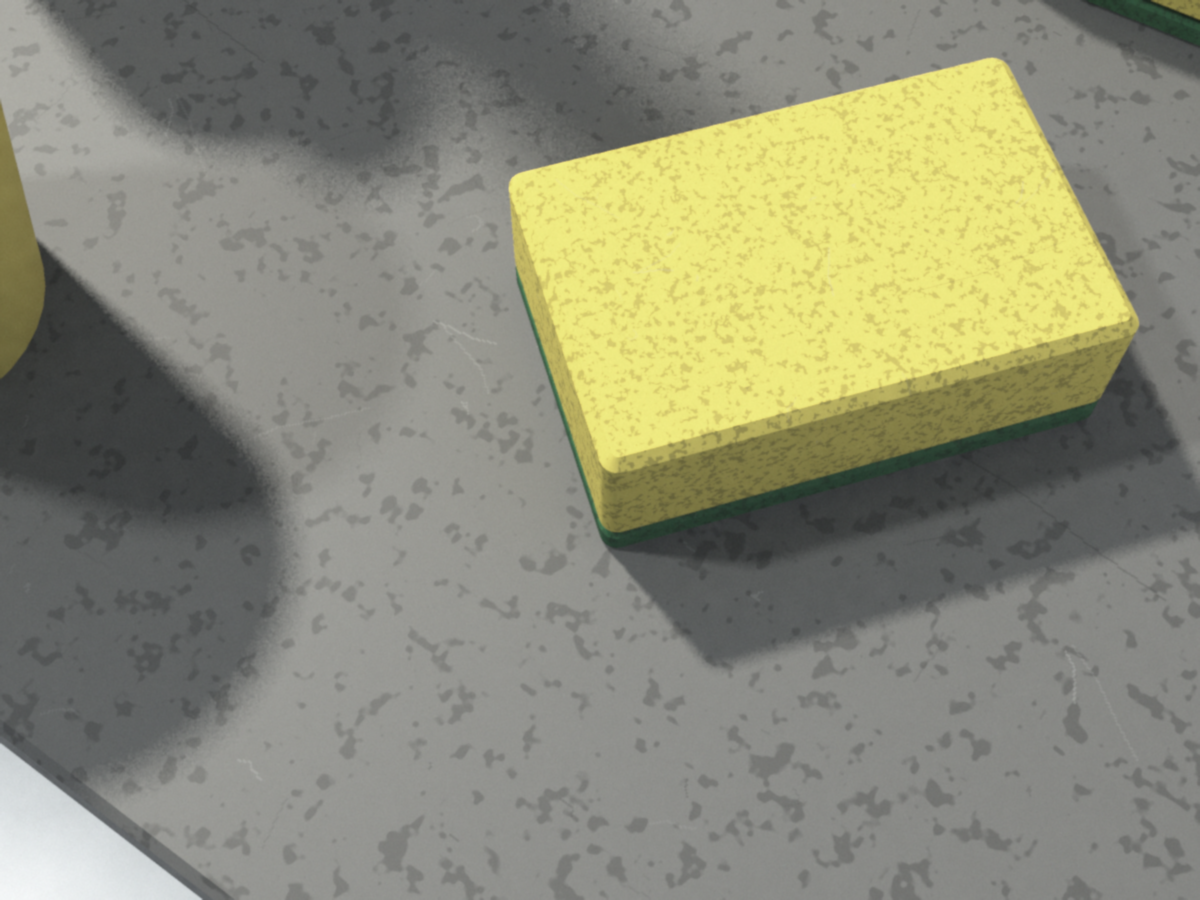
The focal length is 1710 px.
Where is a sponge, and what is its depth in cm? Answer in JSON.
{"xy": [813, 298], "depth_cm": 29.5}
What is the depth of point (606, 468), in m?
0.282
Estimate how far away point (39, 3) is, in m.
0.368
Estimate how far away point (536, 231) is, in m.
0.301
